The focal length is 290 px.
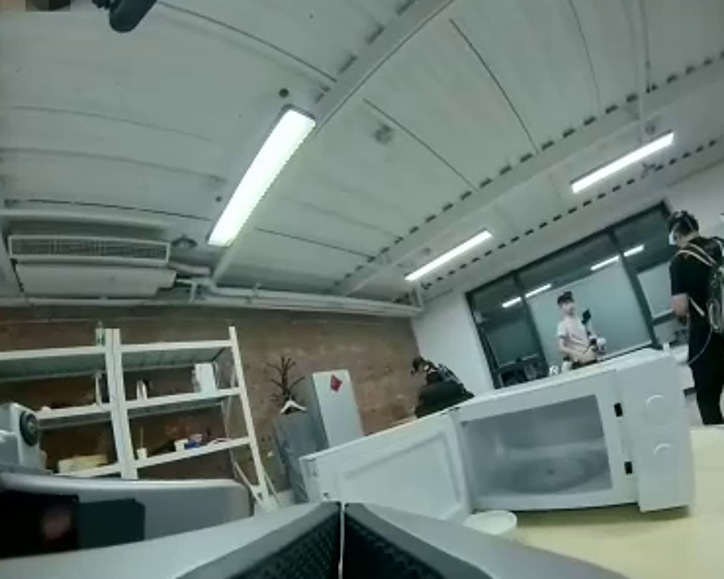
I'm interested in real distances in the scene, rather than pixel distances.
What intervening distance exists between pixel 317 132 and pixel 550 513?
203.1cm

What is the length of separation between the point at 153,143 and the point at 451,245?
3.485 metres

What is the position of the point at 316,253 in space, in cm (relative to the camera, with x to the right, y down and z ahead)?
(-53.4, -43.3, 352.7)

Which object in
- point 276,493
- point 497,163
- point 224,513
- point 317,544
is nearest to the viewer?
point 317,544

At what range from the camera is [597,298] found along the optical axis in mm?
3670

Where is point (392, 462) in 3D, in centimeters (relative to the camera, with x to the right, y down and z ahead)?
(5.5, 28.7, 43.8)

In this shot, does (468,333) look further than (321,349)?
Yes

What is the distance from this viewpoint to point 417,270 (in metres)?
3.829

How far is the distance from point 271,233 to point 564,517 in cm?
303.9

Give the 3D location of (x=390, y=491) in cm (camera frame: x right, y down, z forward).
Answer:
(5.1, 32.9, 41.1)

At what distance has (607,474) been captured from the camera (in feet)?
1.326

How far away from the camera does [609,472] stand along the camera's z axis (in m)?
0.406

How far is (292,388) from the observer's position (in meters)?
2.933

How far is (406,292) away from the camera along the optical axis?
207.30 inches

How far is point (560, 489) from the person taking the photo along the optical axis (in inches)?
16.66

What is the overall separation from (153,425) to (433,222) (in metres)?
3.553

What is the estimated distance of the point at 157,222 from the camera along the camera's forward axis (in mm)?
2180

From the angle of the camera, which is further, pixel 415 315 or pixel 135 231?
pixel 415 315

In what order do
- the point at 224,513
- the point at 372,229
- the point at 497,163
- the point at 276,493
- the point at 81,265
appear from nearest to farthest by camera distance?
the point at 224,513 → the point at 81,265 → the point at 276,493 → the point at 497,163 → the point at 372,229

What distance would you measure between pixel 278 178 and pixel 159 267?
1404mm

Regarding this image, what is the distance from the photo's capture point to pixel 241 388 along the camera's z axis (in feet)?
7.607

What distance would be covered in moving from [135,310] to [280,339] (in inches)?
66.62

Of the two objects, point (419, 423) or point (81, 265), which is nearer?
point (419, 423)
